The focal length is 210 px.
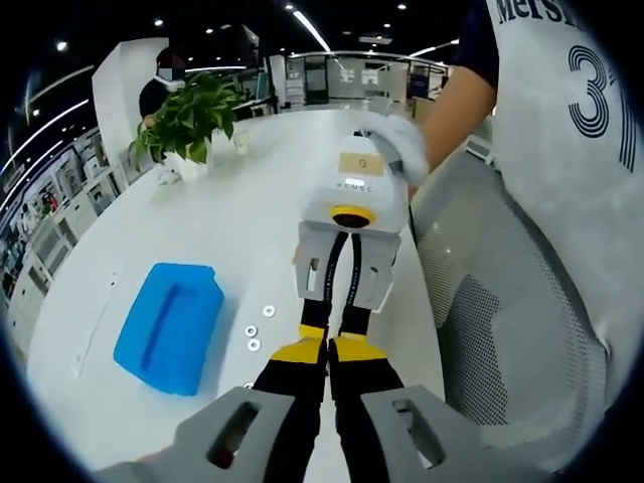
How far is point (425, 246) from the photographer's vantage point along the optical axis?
13.21 inches

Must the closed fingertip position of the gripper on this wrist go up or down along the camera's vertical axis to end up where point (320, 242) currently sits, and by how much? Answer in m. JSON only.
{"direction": "up", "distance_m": 0.060}

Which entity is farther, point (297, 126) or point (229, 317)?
point (297, 126)

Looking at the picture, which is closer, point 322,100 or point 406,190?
point 406,190

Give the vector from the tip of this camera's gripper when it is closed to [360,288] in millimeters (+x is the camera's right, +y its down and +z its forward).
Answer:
(24, -23, 49)

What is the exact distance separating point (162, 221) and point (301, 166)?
16.36 inches

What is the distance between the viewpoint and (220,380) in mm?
181

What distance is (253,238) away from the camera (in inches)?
14.08

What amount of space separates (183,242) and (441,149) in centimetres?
46.5

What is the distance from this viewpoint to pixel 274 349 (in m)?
0.21

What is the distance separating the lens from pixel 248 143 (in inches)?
28.41

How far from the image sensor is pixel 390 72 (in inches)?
178.04

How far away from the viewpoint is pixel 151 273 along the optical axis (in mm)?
233

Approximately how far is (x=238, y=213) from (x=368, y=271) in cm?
34.3

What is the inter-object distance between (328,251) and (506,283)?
8.60 inches

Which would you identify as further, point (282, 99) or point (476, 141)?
point (282, 99)

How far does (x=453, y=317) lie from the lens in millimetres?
238

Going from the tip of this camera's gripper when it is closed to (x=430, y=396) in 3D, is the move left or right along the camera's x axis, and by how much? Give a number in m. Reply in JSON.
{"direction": "right", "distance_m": 0.030}

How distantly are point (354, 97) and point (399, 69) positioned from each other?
1700mm

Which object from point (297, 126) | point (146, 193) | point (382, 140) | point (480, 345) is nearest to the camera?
point (382, 140)

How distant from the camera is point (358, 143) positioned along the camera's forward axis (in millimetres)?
119

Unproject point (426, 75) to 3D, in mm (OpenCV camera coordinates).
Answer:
(2926, -4901, 4261)

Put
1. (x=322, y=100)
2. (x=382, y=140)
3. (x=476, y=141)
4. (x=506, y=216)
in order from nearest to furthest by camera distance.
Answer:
(x=382, y=140)
(x=506, y=216)
(x=476, y=141)
(x=322, y=100)

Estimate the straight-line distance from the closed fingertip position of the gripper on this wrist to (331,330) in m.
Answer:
0.12

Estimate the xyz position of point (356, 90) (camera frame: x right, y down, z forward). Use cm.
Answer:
(90.8, -456.0, 509.3)

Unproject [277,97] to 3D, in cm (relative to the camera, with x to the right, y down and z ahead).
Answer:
(-42.5, -127.1, 149.8)

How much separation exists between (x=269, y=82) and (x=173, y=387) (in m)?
1.94
